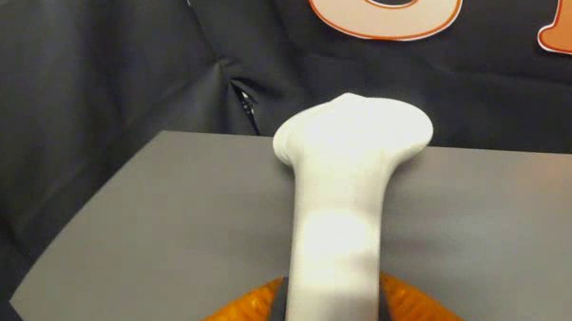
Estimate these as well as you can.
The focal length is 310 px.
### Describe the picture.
A smooth white T-shaped object is seen close up over a grey surface, with orange pieces on either side at the bottom and a creased black backdrop with orange and white shapes behind.

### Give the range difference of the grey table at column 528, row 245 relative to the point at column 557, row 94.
Roughly -26.6 cm

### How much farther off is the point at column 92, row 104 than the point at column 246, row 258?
Roughly 30.4 cm

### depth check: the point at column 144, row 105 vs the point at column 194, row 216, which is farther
The point at column 144, row 105

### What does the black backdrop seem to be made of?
It looks like a wrinkled fabric or soft plastic sheet.

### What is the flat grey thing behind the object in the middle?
A table top

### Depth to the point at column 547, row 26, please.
Roughly 33.6 cm

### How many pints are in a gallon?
There are 8 pints in a gallon.

